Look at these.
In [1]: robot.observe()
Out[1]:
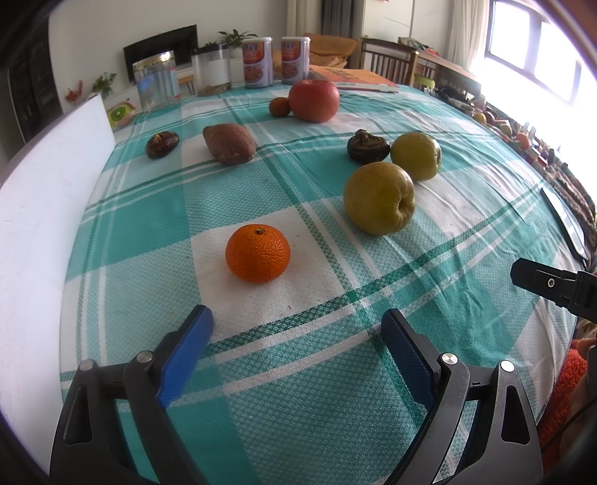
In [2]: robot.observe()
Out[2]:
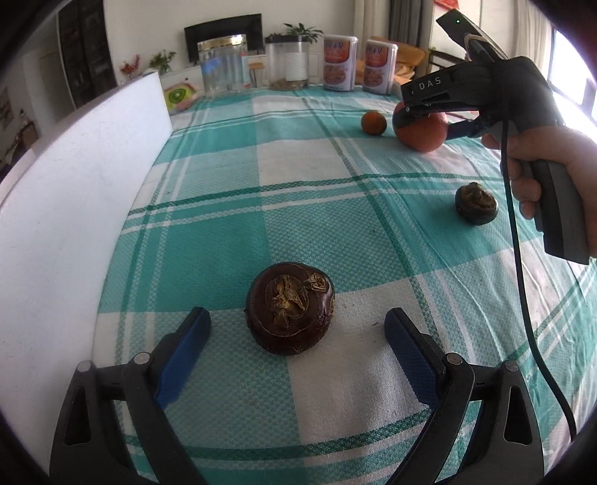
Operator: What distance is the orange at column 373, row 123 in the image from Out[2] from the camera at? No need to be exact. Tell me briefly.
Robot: Its depth is about 0.23 metres.
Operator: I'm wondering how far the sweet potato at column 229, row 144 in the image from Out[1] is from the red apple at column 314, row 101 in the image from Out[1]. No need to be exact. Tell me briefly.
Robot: It comes to 0.14 metres.
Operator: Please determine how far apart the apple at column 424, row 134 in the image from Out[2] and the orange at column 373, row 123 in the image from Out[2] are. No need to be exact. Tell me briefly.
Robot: Straight line: 0.06 metres.
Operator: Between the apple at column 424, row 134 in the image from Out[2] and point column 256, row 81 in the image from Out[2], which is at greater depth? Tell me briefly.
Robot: My answer is point column 256, row 81 in the image from Out[2].
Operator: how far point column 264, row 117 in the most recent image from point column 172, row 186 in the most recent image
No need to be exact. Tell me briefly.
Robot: Estimated: 0.16 metres.
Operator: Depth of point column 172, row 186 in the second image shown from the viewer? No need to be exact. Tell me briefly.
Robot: It's about 0.19 metres away.
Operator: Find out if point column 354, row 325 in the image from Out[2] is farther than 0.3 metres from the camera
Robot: No
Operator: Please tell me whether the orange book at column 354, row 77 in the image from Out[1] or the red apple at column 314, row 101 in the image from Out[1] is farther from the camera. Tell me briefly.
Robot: I think the orange book.
